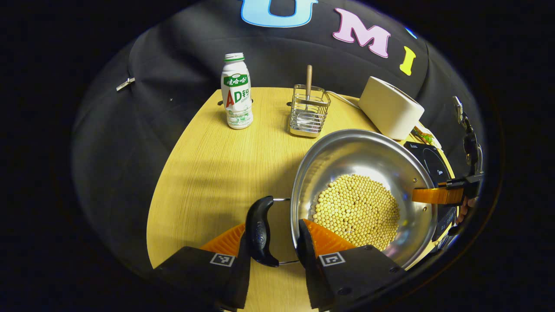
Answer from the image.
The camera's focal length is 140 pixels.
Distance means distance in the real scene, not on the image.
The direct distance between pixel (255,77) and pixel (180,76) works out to 0.344m.
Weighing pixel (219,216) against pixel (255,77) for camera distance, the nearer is pixel (219,216).
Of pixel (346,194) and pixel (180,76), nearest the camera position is pixel (346,194).
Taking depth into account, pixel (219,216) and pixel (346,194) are 0.200m apart.
